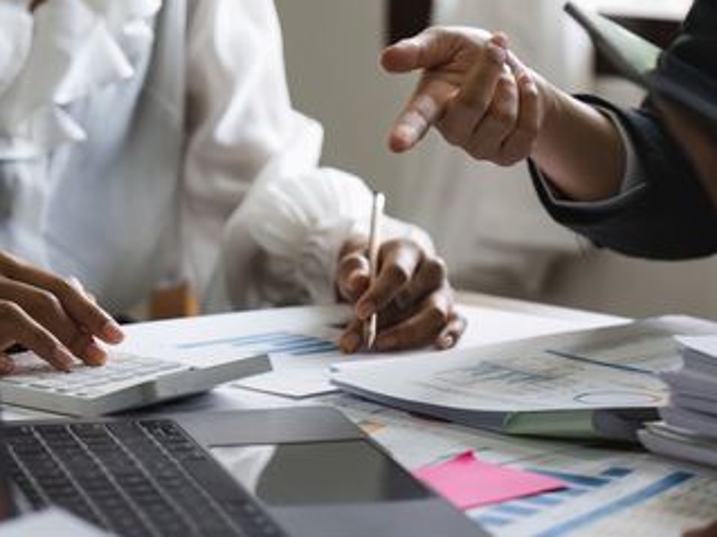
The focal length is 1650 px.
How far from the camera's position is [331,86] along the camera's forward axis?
10.7 feet

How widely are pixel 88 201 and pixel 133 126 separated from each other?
0.11 m

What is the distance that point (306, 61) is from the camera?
3.30m

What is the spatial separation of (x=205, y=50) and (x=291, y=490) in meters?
1.10

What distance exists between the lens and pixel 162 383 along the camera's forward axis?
3.67 ft

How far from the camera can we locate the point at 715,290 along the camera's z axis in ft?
8.85

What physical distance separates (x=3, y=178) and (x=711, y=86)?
961 mm

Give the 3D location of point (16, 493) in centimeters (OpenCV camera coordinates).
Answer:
(-17, 11, 86)

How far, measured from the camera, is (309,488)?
0.86 m

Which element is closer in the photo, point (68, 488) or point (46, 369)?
point (68, 488)

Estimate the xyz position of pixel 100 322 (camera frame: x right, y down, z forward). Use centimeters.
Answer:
(-19, 4, 124)

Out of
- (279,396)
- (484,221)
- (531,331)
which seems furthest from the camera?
(484,221)

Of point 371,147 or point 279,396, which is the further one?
point 371,147

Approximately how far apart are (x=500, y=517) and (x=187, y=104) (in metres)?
1.16

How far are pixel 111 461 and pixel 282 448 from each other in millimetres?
98

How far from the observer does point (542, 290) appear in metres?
2.90

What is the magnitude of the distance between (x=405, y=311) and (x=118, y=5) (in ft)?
1.82

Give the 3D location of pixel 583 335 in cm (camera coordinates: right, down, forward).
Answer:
(18, 5, 131)

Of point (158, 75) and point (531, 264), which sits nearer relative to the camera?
point (158, 75)

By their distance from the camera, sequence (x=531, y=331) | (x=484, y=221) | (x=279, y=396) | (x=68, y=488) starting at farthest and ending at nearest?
1. (x=484, y=221)
2. (x=531, y=331)
3. (x=279, y=396)
4. (x=68, y=488)

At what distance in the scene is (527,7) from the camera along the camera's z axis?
8.91 ft

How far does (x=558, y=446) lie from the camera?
39.7 inches

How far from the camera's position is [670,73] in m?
0.92
